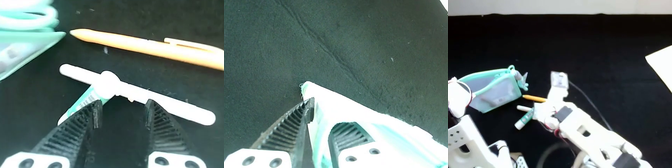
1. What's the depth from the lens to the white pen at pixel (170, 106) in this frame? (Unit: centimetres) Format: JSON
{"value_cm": 15.9}
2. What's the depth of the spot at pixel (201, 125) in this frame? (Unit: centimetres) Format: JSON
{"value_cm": 16.3}
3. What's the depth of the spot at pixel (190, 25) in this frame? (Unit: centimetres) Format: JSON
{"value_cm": 16.6}
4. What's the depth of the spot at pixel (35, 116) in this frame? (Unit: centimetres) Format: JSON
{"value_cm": 23.0}
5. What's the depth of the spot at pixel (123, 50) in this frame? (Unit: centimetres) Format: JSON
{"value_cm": 18.8}
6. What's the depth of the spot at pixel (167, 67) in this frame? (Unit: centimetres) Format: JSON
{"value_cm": 17.2}
